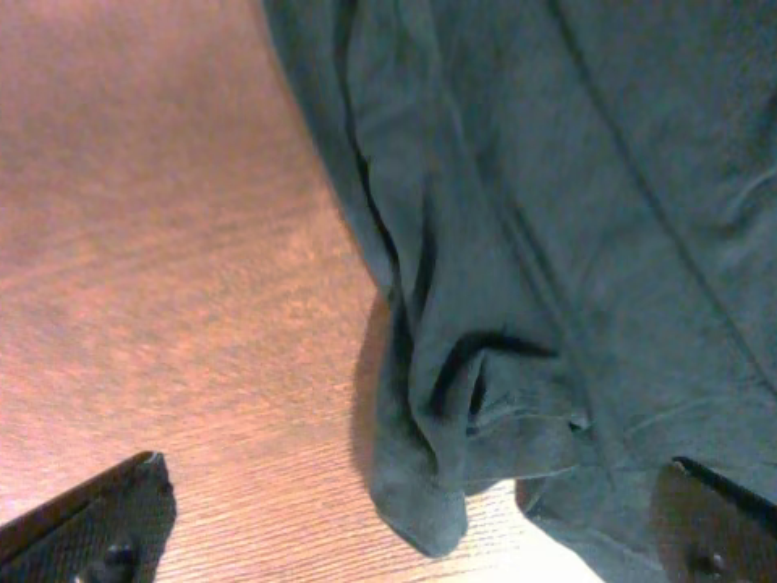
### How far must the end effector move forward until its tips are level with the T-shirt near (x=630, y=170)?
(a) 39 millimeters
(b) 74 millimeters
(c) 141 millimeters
(c) 141 millimeters

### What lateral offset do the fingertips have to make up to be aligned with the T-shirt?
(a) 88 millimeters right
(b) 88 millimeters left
(a) 88 millimeters right

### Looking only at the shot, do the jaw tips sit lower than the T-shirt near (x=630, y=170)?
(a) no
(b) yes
(b) yes

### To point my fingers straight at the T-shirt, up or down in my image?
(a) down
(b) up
(b) up

